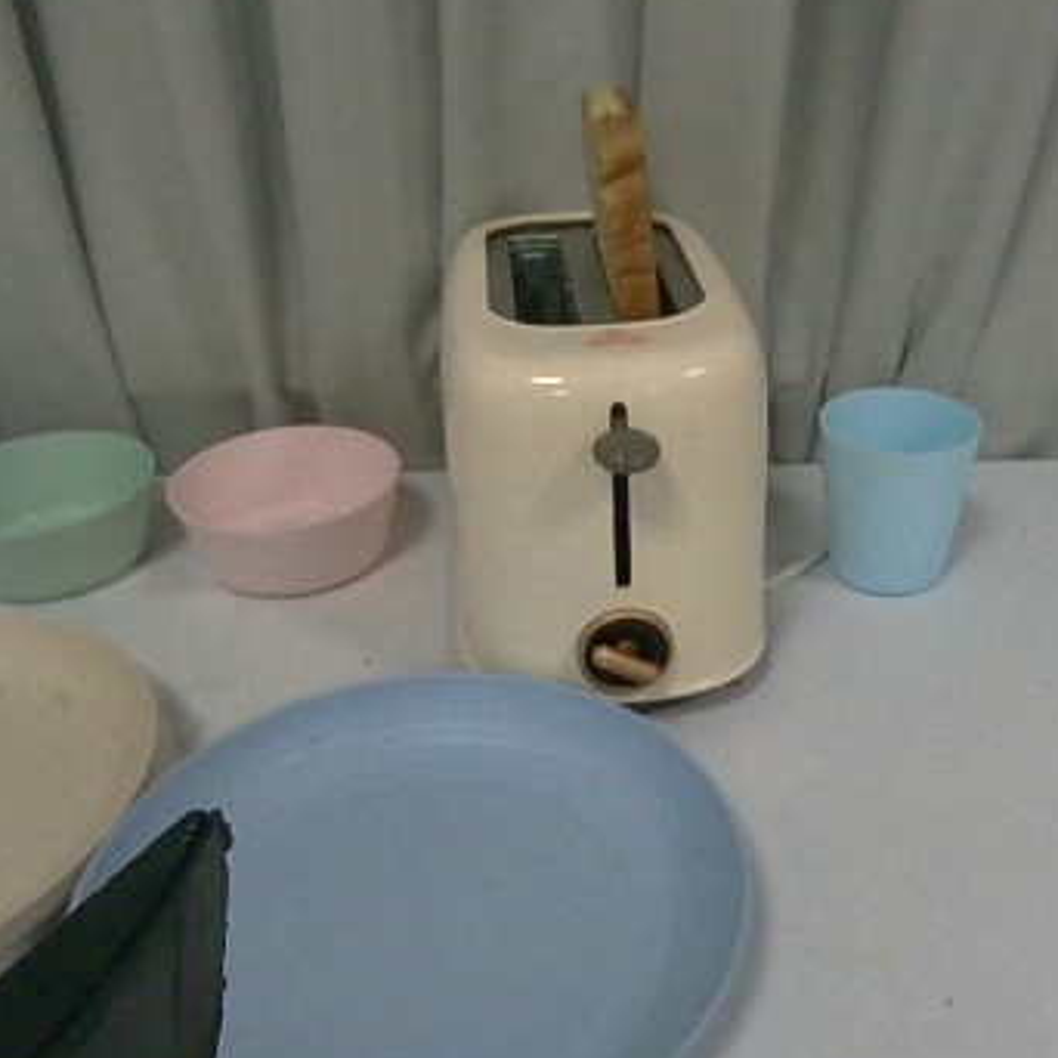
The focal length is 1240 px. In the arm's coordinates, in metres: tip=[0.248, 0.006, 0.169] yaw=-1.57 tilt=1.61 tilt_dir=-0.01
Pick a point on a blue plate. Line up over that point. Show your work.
Blue plate: pixel (428, 926)
Spot straight below the gripper: below the picture
Offset right in the picture: about -0.068 m
Offset up in the picture: about 0.236 m
Picture right, in the arm's axes = (cos(yaw), sin(yaw)) = (cos(-1.57), sin(-1.57)) = (0.001, -1.000)
Picture up, in the arm's axes = (-sin(yaw), cos(yaw)) = (1.000, 0.001)
Move = offset right * picture right + offset up * picture up = -0.068 * (0.001, -1.000) + 0.236 * (1.000, 0.001) = (0.236, 0.068) m
Target = tip + move = (0.248, 0.006) + (0.236, 0.068) = (0.484, 0.074) m
Length of the move = sqrt(0.236^2 + 0.068^2) = 0.246 m
Lined up already (within 0.02 m)? 0.246 >= 0.02, so no
